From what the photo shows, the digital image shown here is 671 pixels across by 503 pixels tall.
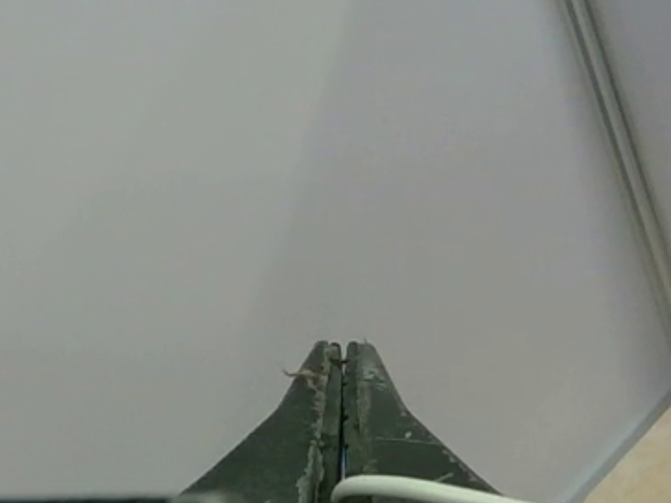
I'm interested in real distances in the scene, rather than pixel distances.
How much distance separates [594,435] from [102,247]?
0.673 meters

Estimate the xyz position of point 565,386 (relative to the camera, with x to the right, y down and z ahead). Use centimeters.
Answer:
(28.3, 16.6, 97.7)

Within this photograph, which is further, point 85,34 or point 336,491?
point 85,34

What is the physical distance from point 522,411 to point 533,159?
29.9cm

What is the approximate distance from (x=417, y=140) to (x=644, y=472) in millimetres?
493

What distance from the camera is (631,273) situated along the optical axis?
1048 mm

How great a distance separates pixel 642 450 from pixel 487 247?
345mm

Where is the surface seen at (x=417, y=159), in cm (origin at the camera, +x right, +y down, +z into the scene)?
(8.7, -9.7, 84.7)

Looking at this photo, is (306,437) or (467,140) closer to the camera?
(306,437)

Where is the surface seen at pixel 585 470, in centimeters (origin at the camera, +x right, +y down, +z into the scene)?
(31.5, 27.7, 99.6)

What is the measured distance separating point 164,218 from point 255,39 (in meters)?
0.189

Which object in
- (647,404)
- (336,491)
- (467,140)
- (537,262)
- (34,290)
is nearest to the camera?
(336,491)

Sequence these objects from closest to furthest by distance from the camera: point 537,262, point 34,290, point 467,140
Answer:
point 34,290
point 467,140
point 537,262

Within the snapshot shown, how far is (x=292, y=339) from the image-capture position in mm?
765

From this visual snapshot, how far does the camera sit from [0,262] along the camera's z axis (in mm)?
621

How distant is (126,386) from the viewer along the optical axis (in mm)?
676

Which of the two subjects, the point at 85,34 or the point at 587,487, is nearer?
the point at 85,34

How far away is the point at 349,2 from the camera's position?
0.798 meters

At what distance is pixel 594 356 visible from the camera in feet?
3.309

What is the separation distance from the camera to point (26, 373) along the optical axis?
0.632m

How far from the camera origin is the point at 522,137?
0.933 meters

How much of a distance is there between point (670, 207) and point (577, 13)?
0.899 ft

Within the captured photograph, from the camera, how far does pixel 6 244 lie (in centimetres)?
62.3
